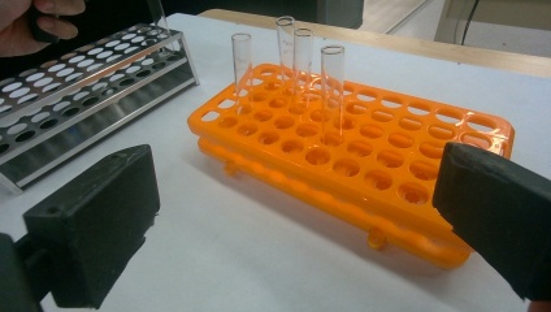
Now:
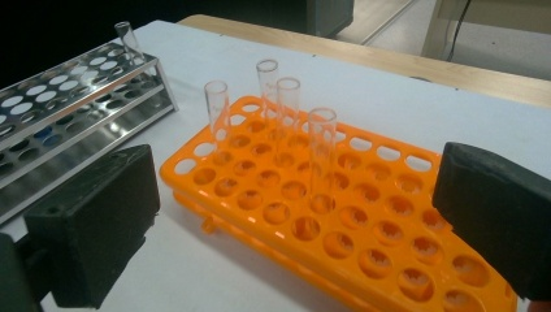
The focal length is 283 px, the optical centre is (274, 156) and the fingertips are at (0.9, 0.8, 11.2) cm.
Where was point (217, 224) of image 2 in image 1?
[238, 166]
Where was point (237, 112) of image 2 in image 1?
[256, 76]
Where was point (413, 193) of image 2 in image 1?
[413, 131]
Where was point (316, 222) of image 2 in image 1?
[327, 153]
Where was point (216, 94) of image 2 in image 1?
[240, 42]
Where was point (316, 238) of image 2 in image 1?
[327, 162]
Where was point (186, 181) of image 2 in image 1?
[212, 126]
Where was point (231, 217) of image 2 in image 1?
[252, 151]
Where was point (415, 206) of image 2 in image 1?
[414, 139]
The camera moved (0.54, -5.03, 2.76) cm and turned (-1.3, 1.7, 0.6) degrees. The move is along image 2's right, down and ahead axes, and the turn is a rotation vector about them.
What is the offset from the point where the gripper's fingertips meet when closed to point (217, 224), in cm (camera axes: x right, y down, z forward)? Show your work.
In image 1: (238, 166)
Lens distortion: small
Without the rotation = (238, 166) rotated by (1.3, -1.7, -0.6) degrees = (230, 160)
Parallax in y = 160 − 224 = -64 px
Pixels from centre = 160 − 156 = 4 px
Depth = (focal length × move down − pixels from centre × move ahead) / parallax = (283 × (-5.03) − 4 × 2.76) / (-64) = (-1423.49 − 11.04) / (-64) = -1434.53 / (-64) = 22.4 cm
Right of the camera = (x − centre x) × depth / focal length = (217 − 274) × 22.4 / 283 = -4.5 cm
Down from the camera = (y − centre y) × depth / focal length = (224 − 156) × 22.4 / 283 = 5.4 cm
Offset = (right, down, depth) − fingertips = (-4.5, 5.4, 22.4) − (0.9, 0.8, 11.2) = (-5.4, 4.6, 11.2) cm
Between the fingers? no
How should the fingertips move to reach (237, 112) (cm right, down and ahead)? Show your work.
In image 1: (256, 76)
Lens distortion: small
Without the rotation = (256, 76) rotated by (1.3, -1.7, -0.6) degrees = (247, 69)
Parallax in y = 69 − 112 = -43 px
Pixels from centre = 69 − 156 = -87 px
Depth = (focal length × move down − pixels from centre × move ahead) / parallax = (283 × (-5.03) − (-87) × 2.76) / (-43) = (-1423.49 − (-240.12)) / (-43) = -1183.37 / (-43) = 27.5 cm
Right of the camera = (x − centre x) × depth / focal length = (237 − 274) × 27.5 / 283 = -3.6 cm
Down from the camera = (y − centre y) × depth / focal length = (112 − 156) × 27.5 / 283 = -4.3 cm
Offset = (right, down, depth) − fingertips = (-3.6, -4.3, 27.5) − (0.9, 0.8, 11.2) = (-4.5, -5.1, 16.3) cm
Between the fingers? no
